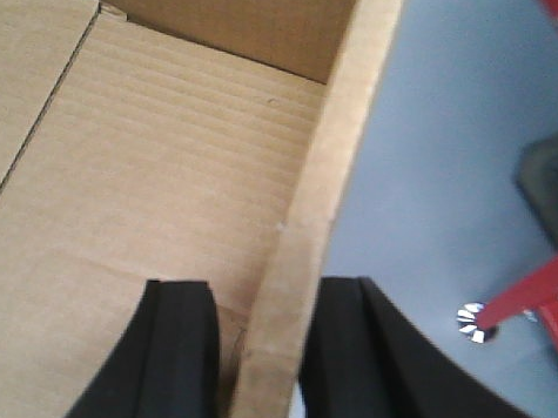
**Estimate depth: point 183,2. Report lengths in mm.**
The camera is 283 mm from point 183,2.

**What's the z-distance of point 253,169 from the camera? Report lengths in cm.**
Roughly 28.4 cm from the viewpoint.

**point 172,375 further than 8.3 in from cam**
no

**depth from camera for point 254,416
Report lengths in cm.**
Close to 8.8 cm.

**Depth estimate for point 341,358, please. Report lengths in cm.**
I'd estimate 9.2 cm.

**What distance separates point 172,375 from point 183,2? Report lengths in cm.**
Estimated: 23.8 cm.

